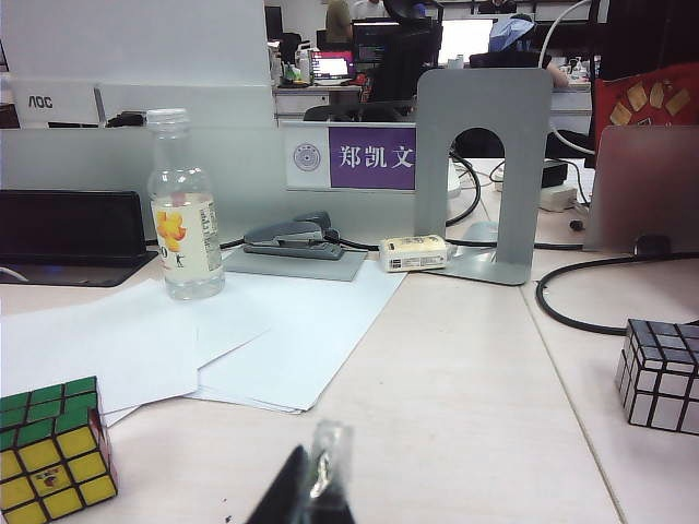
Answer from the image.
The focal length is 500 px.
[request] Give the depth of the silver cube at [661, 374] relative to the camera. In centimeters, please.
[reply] About 34.0 centimeters
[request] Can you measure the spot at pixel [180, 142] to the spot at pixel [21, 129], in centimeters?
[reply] About 33.1 centimeters
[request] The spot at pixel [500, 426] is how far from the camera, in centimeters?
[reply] About 36.0 centimeters
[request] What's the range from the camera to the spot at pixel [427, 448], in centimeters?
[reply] About 34.1 centimeters
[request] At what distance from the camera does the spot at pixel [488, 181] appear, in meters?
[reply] About 1.018 meters
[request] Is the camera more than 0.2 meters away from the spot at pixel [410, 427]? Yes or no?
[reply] Yes
